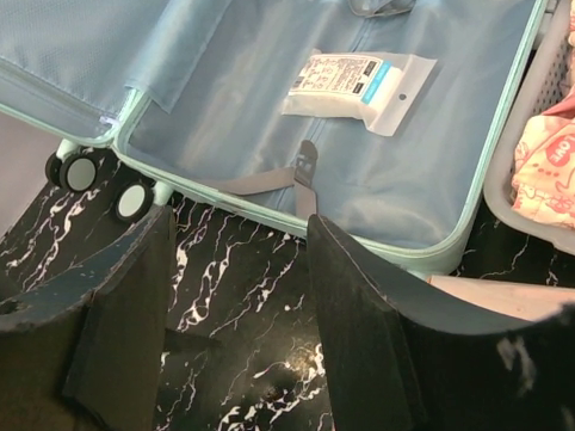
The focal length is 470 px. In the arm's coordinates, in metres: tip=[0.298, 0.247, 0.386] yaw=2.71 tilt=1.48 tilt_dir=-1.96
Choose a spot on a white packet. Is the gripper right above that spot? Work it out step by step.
White packet: pixel (372, 87)
Spot straight below the gripper: (401, 388)
Offset right in the image ~ 0.036 m (measured in the arm's xy plane; from this camera angle, the point appears left of the landing spot)
Offset up in the image ~ 0.293 m
Image right, in the arm's axes = (cos(yaw), sin(yaw)) = (cos(2.71), sin(2.71)) = (-0.908, 0.418)
Image up, in the arm's axes = (-sin(yaw), cos(yaw)) = (-0.418, -0.908)
Move = offset right * image right + offset up * image up = 0.036 * (-0.908, 0.418) + 0.293 * (-0.418, -0.908) = (-0.155, -0.251) m
New position = tip + move = (0.298, 0.247) + (-0.155, -0.251) = (0.143, -0.004) m
Distance to move = sqrt((-0.155)**2 + (-0.251)**2) = 0.295 m
Lined up (within 0.02 m)? 0.295 >= 0.02, so no
